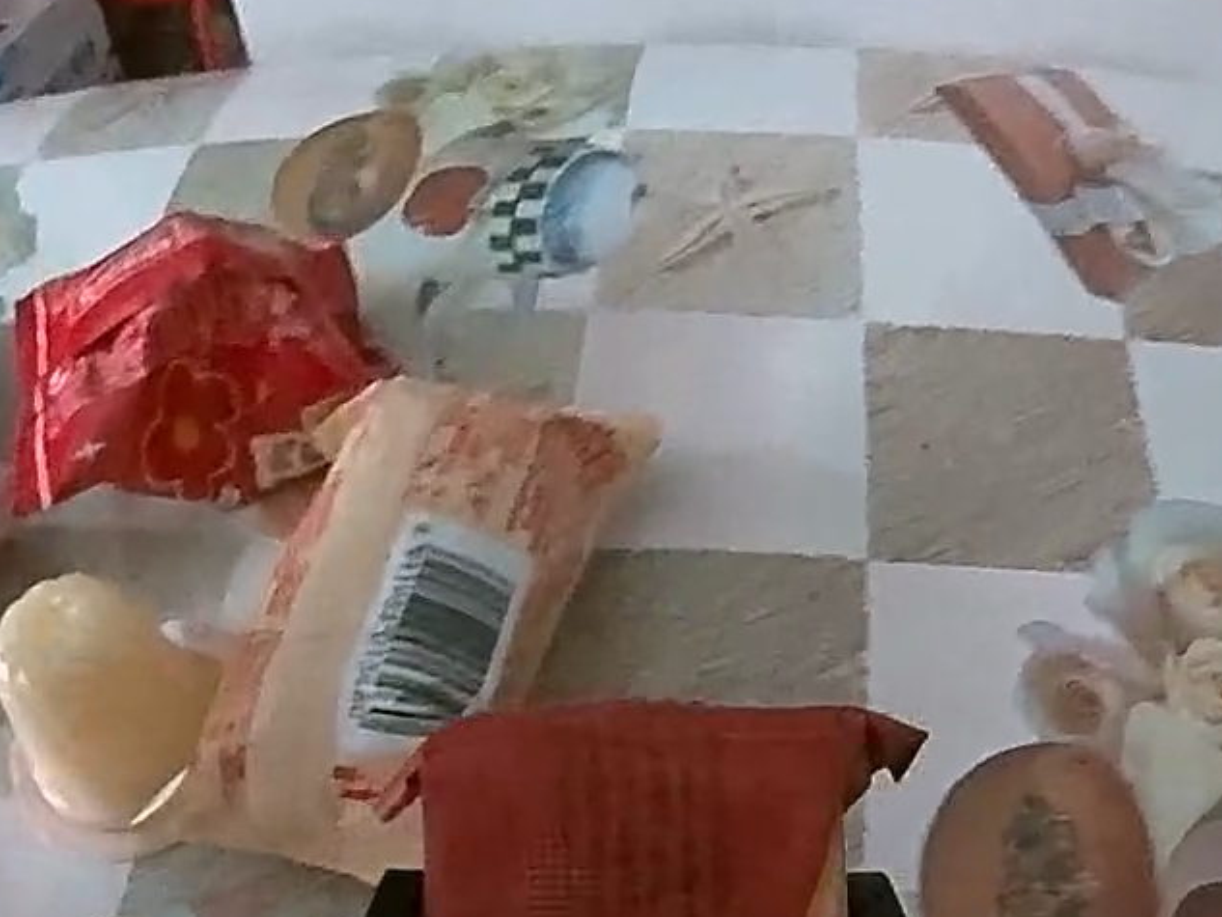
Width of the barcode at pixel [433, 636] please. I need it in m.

About 0.020 meters.

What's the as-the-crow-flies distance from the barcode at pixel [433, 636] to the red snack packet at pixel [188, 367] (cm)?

The distance is about 8.3 centimeters.

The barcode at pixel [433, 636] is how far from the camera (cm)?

The barcode at pixel [433, 636] sits about 17.0 centimeters away.

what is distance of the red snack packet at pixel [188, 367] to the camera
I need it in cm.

It's roughly 21.0 centimeters from the lens.

